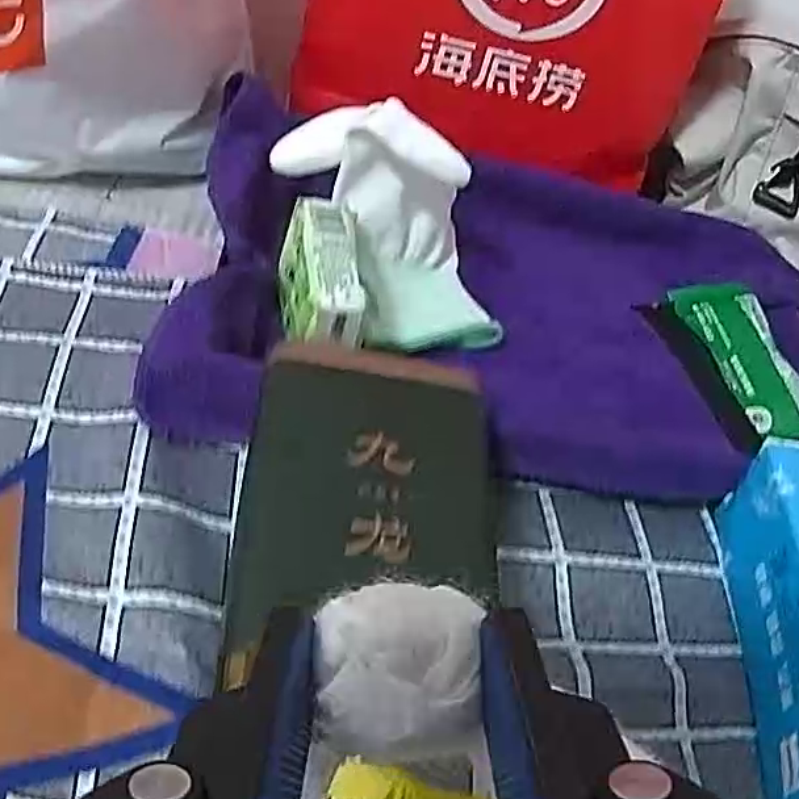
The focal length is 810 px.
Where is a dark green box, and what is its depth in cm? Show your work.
Pixel: (363, 514)
Edges: (236, 514), (496, 524)
Apparent size = √((496 - 236)² + (524 - 514)²) = 260 px
Actual size ≈ 8.0 cm
Distance = focal length · actual size / apparent size = 810 · 8.0 / 260 = 24.9 cm
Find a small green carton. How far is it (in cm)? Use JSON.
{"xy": [319, 273], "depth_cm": 31.2}
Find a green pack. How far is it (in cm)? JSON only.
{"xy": [751, 369], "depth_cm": 42.7}
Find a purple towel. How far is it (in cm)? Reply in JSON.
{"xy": [540, 330], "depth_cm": 41.4}
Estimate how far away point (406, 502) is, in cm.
24.4
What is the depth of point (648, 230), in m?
0.481
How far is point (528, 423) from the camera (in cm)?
32.3
